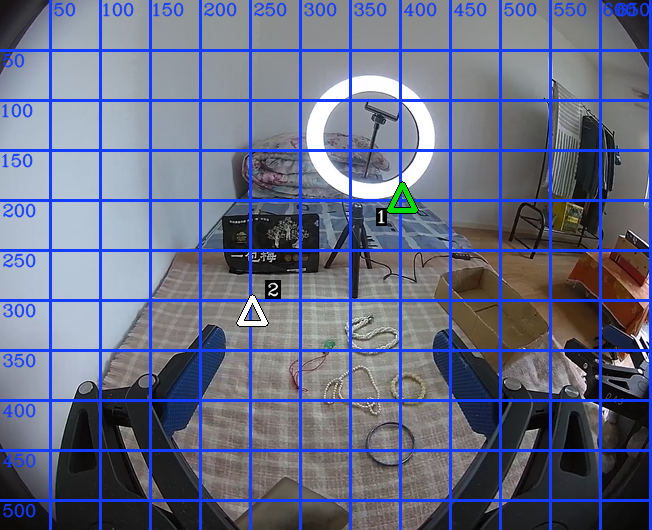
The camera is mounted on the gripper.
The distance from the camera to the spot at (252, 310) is 0.49 m.
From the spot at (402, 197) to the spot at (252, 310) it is 1.20 m.
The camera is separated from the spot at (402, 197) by 1.42 m.
